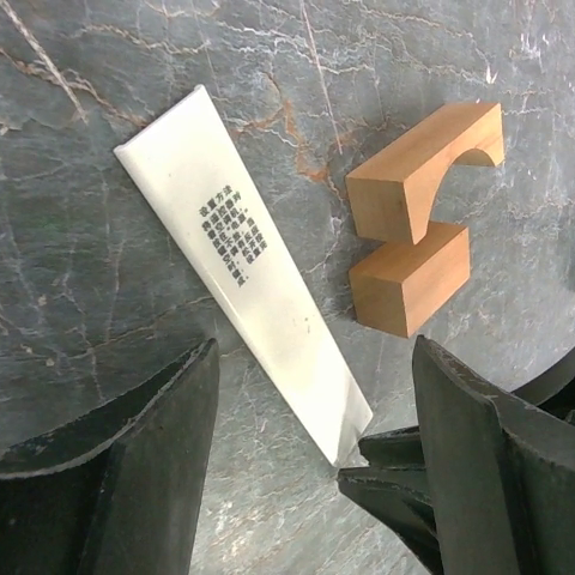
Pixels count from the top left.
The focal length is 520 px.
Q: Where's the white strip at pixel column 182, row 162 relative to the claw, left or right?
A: left
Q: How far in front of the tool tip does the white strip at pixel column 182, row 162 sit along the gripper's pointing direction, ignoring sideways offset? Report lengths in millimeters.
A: 28 millimetres
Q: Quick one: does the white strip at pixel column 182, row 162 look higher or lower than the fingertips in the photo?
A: higher
